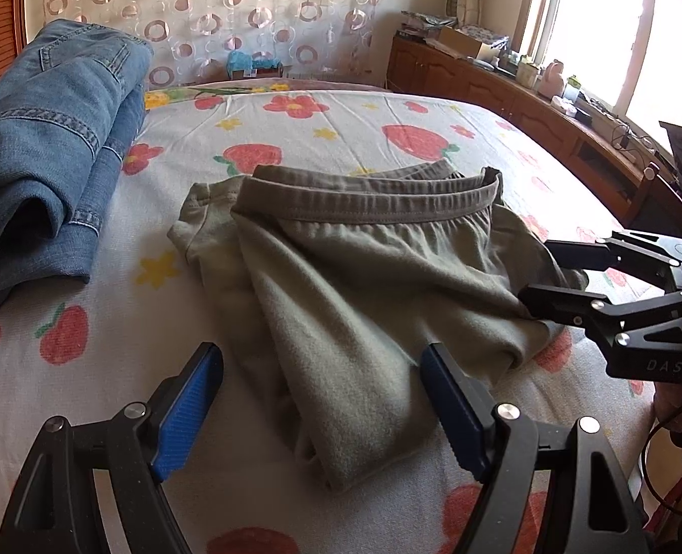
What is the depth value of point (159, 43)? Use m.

Its depth is about 1.129 m.

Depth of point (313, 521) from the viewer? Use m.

0.079 m, roughly.

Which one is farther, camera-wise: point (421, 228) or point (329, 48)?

Point (329, 48) sits farther back.

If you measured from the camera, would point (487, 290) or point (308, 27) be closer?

Point (487, 290) sits closer.

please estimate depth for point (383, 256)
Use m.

Looks like 0.118 m.

